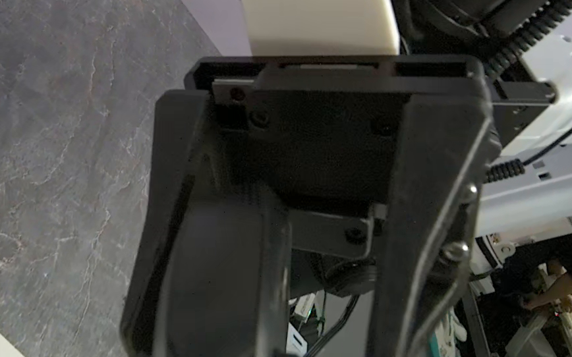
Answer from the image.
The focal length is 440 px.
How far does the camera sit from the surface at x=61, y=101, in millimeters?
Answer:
approx. 335 mm
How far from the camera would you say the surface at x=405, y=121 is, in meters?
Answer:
approx. 0.105 m
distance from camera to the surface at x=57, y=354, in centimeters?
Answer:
approx. 26.7 cm
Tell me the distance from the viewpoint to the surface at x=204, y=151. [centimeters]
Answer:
approx. 13.7 cm
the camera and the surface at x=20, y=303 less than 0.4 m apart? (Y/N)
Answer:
Y
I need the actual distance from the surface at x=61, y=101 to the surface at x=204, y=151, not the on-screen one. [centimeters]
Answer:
approx. 25.9 cm
